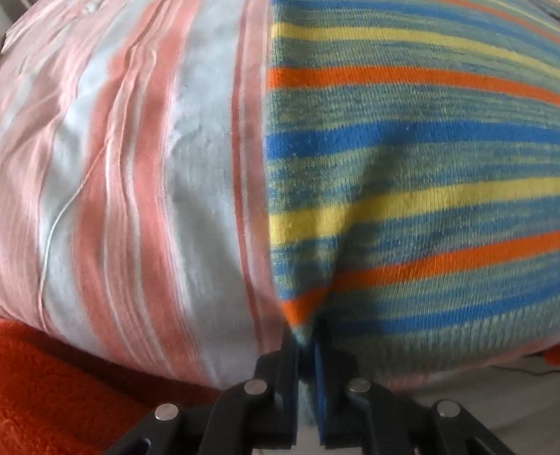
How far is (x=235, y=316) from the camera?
0.100 meters

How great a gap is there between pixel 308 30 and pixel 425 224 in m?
0.093

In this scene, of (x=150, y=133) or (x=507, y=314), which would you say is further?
(x=150, y=133)

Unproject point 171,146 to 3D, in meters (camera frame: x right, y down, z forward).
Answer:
(-0.044, -0.033, 0.107)

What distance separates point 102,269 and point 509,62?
0.216 metres

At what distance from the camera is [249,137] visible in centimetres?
10.0

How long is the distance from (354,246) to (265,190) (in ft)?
0.115

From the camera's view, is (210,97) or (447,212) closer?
(447,212)

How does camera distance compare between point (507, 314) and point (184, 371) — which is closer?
point (507, 314)

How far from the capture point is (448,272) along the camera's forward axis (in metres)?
0.084

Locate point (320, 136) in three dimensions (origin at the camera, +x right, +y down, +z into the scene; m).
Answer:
(0.013, -0.031, 0.093)

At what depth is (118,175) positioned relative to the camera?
0.118 m

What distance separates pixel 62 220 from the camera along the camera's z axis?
4.54 inches

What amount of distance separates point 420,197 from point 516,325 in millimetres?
65

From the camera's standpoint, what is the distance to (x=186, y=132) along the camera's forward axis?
10.6 centimetres

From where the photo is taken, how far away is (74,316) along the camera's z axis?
0.110 meters

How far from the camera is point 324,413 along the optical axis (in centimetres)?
6.1

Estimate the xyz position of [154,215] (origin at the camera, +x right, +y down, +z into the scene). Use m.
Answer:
(-0.050, -0.006, 0.107)

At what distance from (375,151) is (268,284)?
58 millimetres

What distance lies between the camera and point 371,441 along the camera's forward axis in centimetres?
4.9

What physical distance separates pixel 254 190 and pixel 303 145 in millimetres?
23
